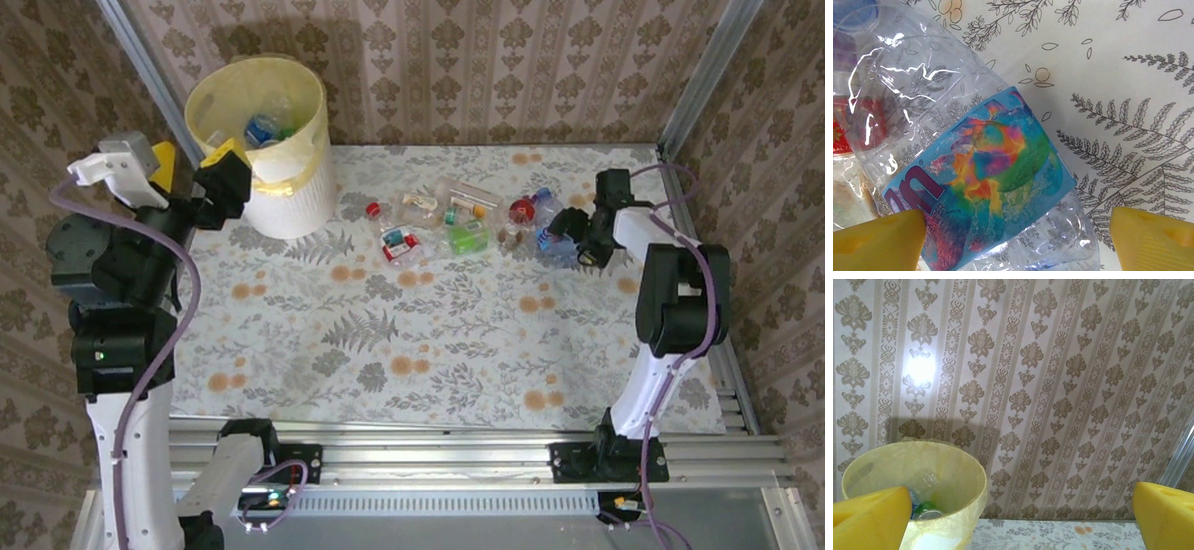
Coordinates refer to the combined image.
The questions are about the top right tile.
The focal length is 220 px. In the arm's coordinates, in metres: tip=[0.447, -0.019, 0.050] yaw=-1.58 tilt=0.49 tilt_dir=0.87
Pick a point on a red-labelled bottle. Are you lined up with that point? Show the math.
Red-labelled bottle: at (844, 133)
Going straight down, the gripper lands at: (1017, 219)
Offset right in the image ≈ -0.135 m
Offset up in the image ≈ 0.031 m
Image right, in the arm's axes = (cos(yaw), sin(yaw)) = (cos(-1.58), sin(-1.58)) = (-0.009, -1.000)
Image up, in the arm's axes = (-sin(yaw), cos(yaw)) = (1.000, -0.009)
Move = offset right × image right + offset up × image up = -0.135 × (-0.009, -1.000) + 0.031 × (1.000, -0.009) = (0.032, 0.135) m
Target = tip + move = (0.447, -0.019) + (0.032, 0.135) = (0.479, 0.116) m
Distance to move = √(0.032² + 0.135²) = 0.139 m
Lined up (within 0.02 m)? 0.139 ≥ 0.02, so no
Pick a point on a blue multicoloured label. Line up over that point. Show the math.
Blue multicoloured label: at (980, 163)
Going straight down, the gripper lands at: (1017, 219)
Offset right in the image ≈ -0.009 m
Offset up in the image ≈ 0.027 m
Image right, in the arm's axes = (cos(yaw), sin(yaw)) = (cos(-1.58), sin(-1.58)) = (-0.009, -1.000)
Image up, in the arm's axes = (-sin(yaw), cos(yaw)) = (1.000, -0.009)
Move = offset right × image right + offset up × image up = -0.009 × (-0.009, -1.000) + 0.027 × (1.000, -0.009) = (0.027, 0.009) m
Target = tip + move = (0.447, -0.019) + (0.027, 0.009) = (0.474, -0.010) m
Distance to move = √(0.027² + 0.009²) = 0.028 m
Lined up already (within 0.02 m)? 0.028 ≥ 0.02, so no
